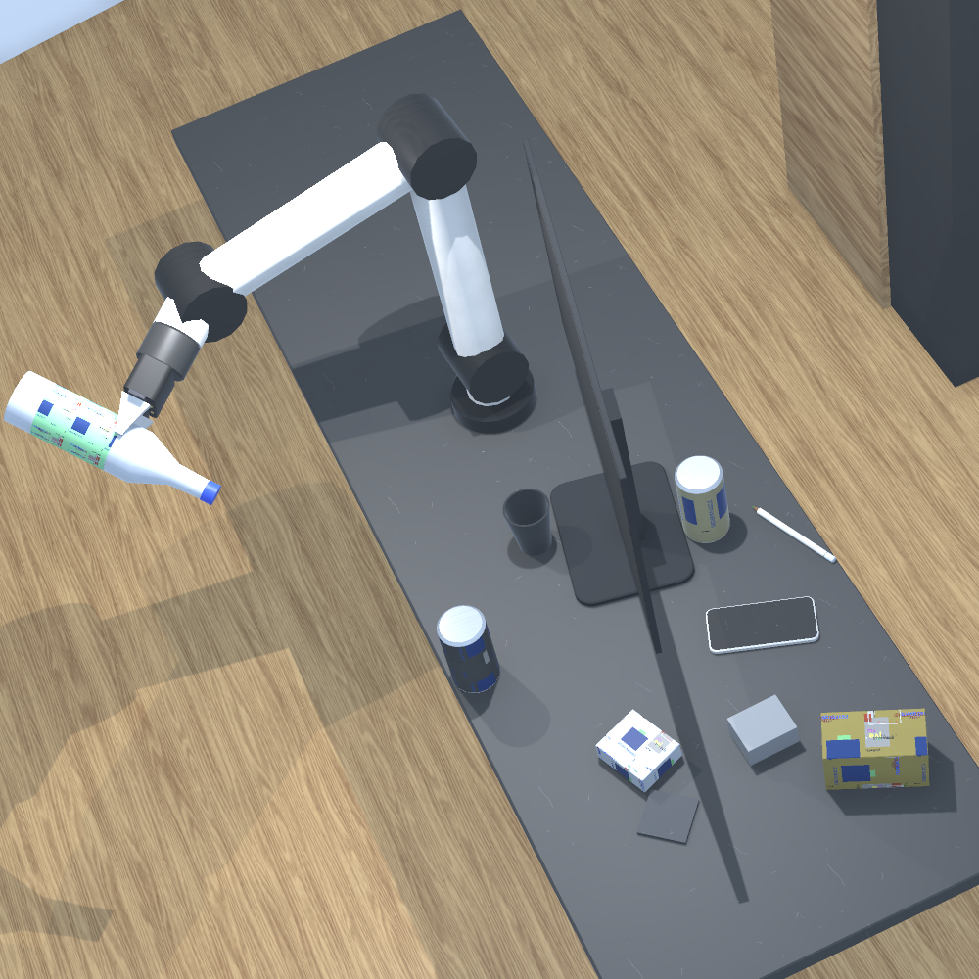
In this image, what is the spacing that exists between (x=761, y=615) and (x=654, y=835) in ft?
1.171

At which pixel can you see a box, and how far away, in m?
(875,749), 2.785 m

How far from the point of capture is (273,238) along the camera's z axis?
2.997m

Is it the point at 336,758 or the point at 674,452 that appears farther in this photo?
the point at 336,758

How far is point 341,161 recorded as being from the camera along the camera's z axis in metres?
3.726

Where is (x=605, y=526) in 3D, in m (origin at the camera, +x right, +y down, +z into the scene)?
(0.164, 0.052, 3.155)

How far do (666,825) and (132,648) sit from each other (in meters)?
1.493

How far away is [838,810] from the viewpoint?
2.831m

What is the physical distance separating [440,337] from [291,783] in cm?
95.1

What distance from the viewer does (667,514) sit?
3.149 metres

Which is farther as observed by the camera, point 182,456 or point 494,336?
point 182,456

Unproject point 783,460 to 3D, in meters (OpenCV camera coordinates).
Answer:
(0.534, -0.052, 4.063)

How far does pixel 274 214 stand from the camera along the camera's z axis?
118.36 inches

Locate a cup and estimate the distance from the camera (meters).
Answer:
[529,520], 3.168 meters

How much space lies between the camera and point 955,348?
400.8 centimetres

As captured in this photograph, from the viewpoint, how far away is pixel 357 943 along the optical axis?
361.5cm

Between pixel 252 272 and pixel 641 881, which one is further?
pixel 252 272

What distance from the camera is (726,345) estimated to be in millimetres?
4255

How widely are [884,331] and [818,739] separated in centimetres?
148.4
